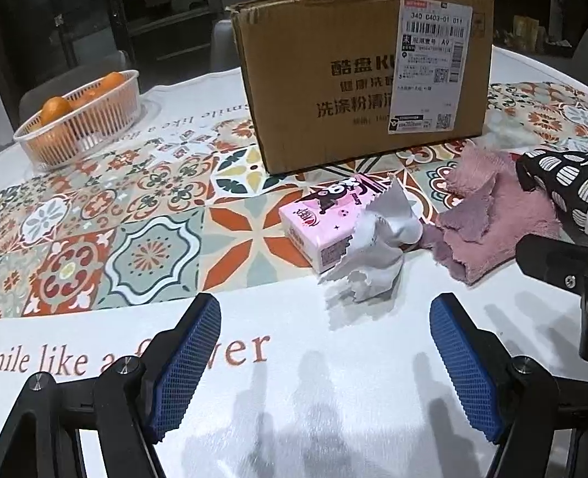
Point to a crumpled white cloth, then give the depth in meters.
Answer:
(379,253), 0.182 meters

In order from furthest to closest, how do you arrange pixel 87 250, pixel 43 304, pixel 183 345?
1. pixel 87 250
2. pixel 43 304
3. pixel 183 345

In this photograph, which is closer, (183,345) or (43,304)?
(183,345)

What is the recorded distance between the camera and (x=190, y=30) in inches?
106.26

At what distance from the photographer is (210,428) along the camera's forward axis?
0.493 ft

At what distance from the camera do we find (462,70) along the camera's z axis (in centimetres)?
25.0

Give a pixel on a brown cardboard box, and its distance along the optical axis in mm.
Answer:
(362, 77), 245 mm

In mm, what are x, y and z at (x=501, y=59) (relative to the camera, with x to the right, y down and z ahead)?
(416, -358, 519)

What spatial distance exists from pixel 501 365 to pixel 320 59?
9.27 inches

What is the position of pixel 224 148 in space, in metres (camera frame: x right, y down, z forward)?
(-0.079, -0.099, 0.363)

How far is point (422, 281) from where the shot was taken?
19.6 centimetres

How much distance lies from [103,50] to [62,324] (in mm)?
3126

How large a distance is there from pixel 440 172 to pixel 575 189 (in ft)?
0.416

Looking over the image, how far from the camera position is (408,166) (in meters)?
0.285

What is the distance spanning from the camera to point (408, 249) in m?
0.215

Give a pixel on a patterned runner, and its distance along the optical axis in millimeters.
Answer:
(71, 231), 298 millimeters

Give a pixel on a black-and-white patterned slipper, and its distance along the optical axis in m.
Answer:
(569, 179), 0.166 m

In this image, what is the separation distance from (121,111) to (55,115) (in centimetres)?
12.6

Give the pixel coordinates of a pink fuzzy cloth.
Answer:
[489, 220]

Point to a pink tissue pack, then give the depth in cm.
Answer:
(324,220), 20.7 cm

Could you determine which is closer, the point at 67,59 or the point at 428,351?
the point at 428,351

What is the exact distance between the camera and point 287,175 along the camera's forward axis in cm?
30.4

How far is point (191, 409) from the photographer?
0.522ft
